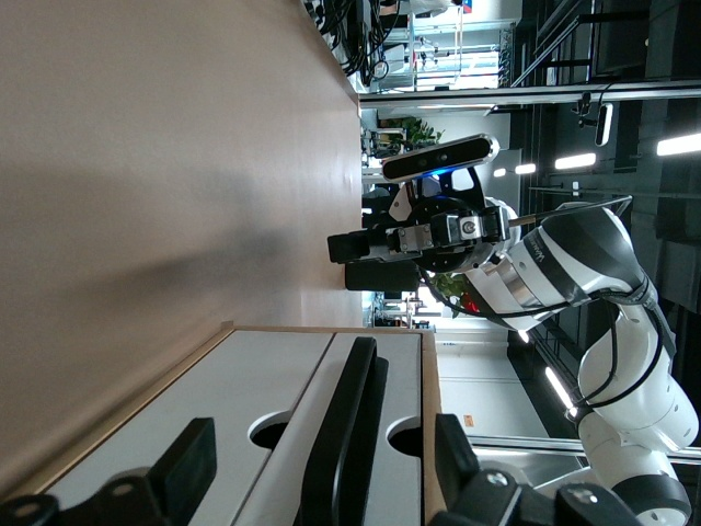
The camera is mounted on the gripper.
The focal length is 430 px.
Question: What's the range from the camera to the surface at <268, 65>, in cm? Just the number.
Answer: 55.1

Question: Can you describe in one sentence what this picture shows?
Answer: A sideways view of an indoor workspace shows a white-and-grey robot arm with a camera mounted near its gripper, beside a brown tabletop and a white box-like piece with wooden edges and a black handle.

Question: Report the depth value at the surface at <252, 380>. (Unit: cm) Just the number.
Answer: 31.7

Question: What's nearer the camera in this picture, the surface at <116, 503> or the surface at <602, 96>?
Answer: surface at <116, 503>

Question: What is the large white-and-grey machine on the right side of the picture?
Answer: A robot arm

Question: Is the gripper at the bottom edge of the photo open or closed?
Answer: Open

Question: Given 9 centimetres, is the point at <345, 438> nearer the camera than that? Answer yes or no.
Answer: no

